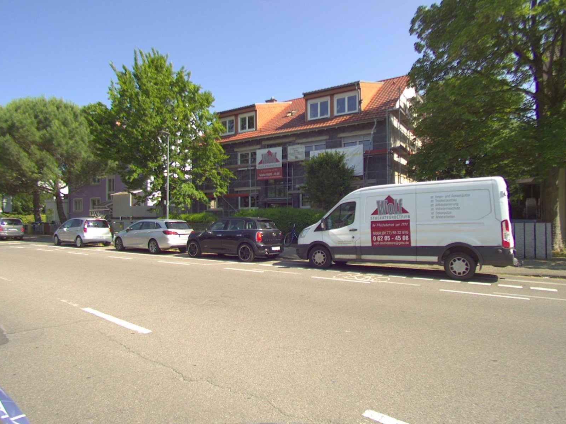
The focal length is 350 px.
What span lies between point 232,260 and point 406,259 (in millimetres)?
6103

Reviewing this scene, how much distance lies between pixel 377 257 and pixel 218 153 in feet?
53.5

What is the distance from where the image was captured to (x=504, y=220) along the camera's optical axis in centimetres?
839

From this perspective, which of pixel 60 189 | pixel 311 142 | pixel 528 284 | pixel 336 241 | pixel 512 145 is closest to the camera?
pixel 528 284

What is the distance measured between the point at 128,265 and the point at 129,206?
21.5m

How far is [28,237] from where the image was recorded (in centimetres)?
2803

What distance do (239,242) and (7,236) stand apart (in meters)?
21.1

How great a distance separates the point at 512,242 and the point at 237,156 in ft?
67.2

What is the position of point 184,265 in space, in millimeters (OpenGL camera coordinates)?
(-3220, -1686, -11396)

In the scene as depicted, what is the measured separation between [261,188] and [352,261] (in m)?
15.4

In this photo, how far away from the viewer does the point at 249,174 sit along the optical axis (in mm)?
25489

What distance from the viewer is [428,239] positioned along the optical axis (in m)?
9.11

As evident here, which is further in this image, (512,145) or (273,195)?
(273,195)

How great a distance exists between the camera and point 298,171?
23371mm

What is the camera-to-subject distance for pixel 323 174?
17.2 metres

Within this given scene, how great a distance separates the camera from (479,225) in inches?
338

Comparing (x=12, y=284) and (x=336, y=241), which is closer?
(x=12, y=284)

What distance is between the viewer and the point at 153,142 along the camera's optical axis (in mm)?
23184

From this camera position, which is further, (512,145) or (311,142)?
(311,142)

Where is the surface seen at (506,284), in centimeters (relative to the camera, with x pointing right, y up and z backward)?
(498, -158, -810)

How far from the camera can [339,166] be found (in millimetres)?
17539

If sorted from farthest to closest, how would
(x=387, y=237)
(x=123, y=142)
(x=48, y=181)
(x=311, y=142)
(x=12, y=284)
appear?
(x=48, y=181)
(x=311, y=142)
(x=123, y=142)
(x=387, y=237)
(x=12, y=284)

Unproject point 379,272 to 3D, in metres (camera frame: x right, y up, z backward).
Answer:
(2.68, -1.65, -9.92)
